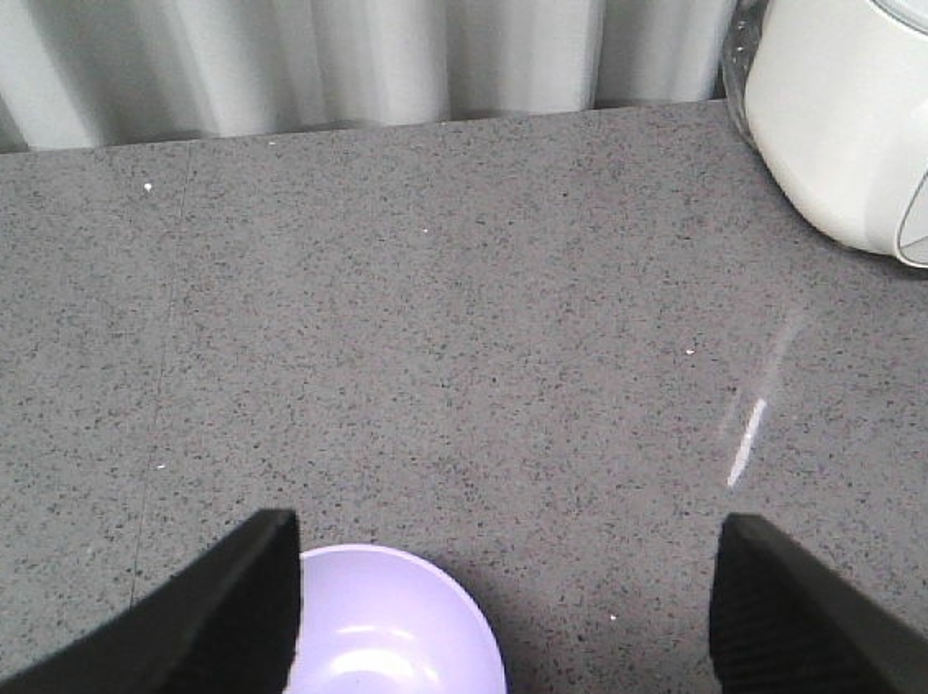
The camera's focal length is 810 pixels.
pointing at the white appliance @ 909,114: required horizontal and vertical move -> 21.6 cm to the right / 4.0 cm up
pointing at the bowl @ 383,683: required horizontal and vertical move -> 5.7 cm to the left / 19.5 cm down
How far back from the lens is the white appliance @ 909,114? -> About 44.3 cm
